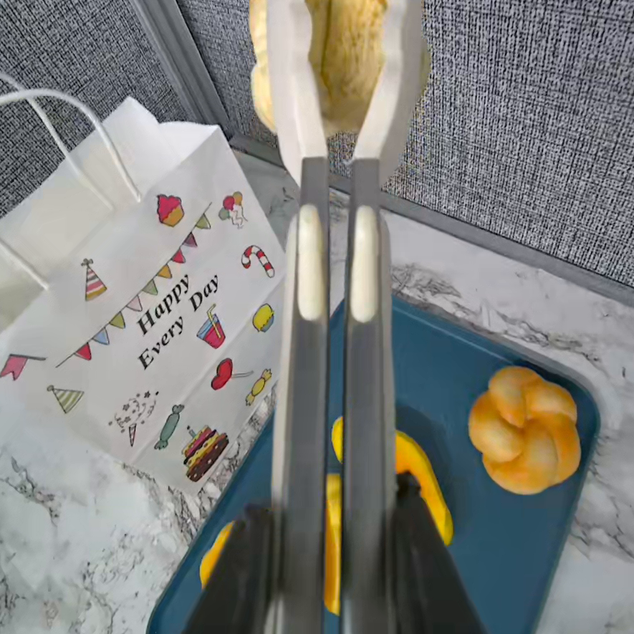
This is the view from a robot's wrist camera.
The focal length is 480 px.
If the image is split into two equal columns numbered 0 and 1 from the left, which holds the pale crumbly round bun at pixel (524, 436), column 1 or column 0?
column 1
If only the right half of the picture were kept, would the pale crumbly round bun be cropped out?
no
